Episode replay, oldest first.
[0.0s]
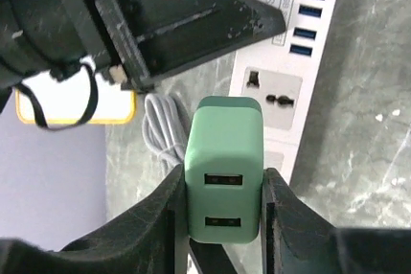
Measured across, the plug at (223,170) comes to 2.6 cm.
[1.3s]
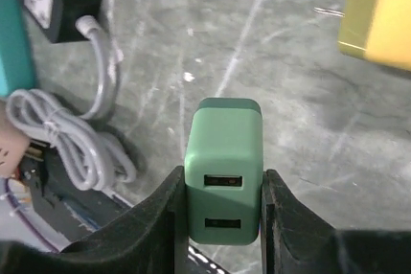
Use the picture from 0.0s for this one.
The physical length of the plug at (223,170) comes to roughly 5.6 cm.
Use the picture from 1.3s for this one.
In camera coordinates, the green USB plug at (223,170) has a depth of 12.3 cm.
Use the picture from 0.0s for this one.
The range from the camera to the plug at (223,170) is 12.6 cm.
